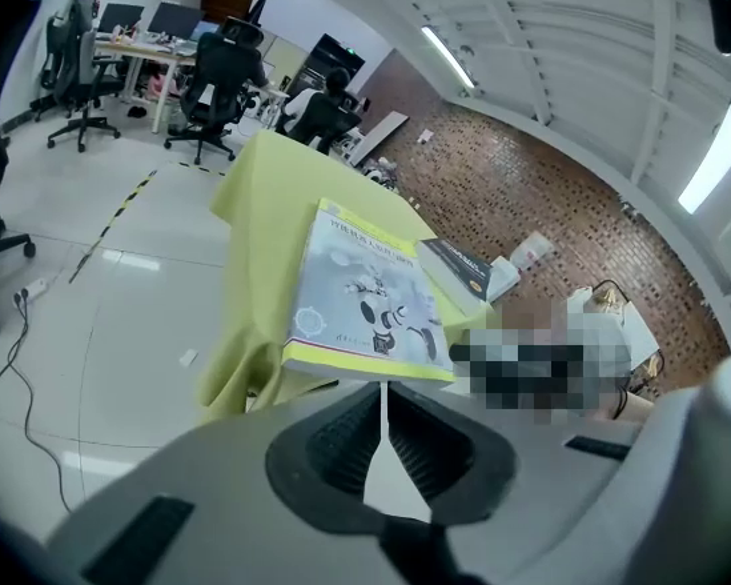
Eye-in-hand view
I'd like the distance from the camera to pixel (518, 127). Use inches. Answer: about 89.1 inches
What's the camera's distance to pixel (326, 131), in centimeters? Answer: about 167.6 centimeters
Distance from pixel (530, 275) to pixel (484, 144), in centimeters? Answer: about 252.7 centimeters
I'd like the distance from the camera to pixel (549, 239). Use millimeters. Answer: about 1988 millimeters
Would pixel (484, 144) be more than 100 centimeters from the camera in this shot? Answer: yes
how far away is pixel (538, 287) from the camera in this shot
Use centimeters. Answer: about 206.0 centimeters
